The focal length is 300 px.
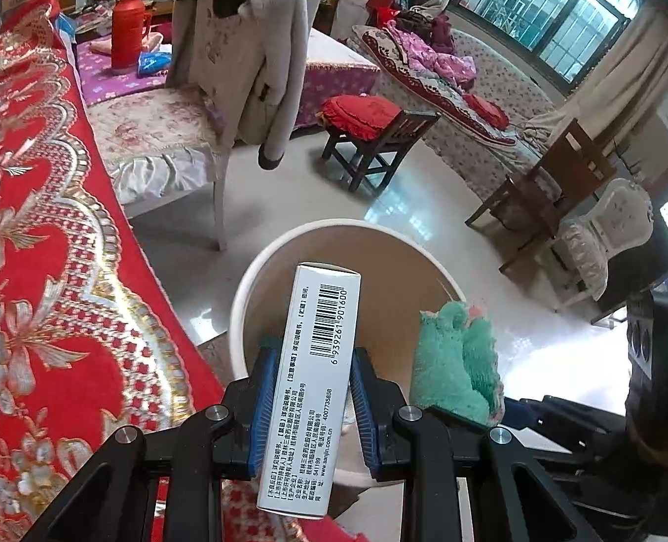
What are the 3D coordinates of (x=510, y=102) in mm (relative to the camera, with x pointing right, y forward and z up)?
(1477, 1921, 1401)

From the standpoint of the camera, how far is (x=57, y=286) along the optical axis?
0.142 m

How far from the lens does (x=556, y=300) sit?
175.1 cm

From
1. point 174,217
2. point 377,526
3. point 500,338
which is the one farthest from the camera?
point 500,338

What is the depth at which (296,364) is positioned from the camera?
0.357 feet

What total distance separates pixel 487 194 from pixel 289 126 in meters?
1.703

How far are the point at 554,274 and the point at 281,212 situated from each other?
2058 millimetres

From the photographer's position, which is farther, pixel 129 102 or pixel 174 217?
pixel 174 217

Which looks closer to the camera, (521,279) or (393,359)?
(393,359)

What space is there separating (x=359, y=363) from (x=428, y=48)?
2.577 m

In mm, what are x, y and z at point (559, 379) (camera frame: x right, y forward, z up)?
(1377, 1379, -623)

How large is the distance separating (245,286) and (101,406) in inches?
5.87

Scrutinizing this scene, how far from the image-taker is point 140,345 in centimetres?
15.2

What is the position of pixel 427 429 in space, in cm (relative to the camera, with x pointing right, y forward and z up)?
(2.6, 7.1, -4.2)

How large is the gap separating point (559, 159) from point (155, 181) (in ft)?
6.363

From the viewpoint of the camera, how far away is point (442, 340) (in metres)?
0.190

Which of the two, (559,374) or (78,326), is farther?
(559,374)

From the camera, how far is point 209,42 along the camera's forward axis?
57.8cm

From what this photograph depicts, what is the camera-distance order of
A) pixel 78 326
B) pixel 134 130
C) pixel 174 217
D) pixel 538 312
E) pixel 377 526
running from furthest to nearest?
pixel 538 312
pixel 174 217
pixel 377 526
pixel 134 130
pixel 78 326

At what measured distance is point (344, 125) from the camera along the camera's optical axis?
3.902 ft

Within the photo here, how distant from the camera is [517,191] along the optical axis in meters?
1.357

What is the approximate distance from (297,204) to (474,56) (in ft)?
7.241

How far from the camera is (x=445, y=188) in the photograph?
5.998ft
